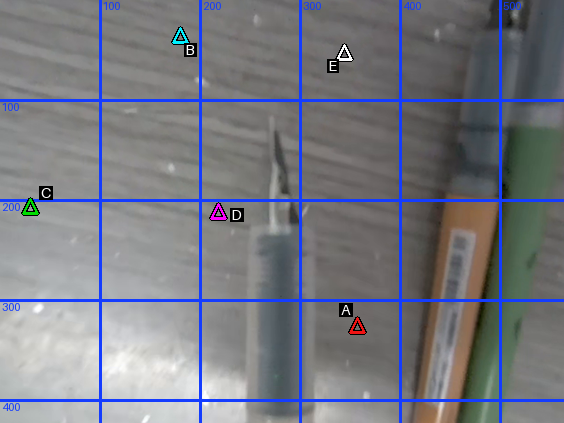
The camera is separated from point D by 11.7 cm.
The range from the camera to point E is 11.3 cm.
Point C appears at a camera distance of 11.7 cm.
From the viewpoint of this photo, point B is 11.2 cm away.
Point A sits 12.1 cm from the camera.
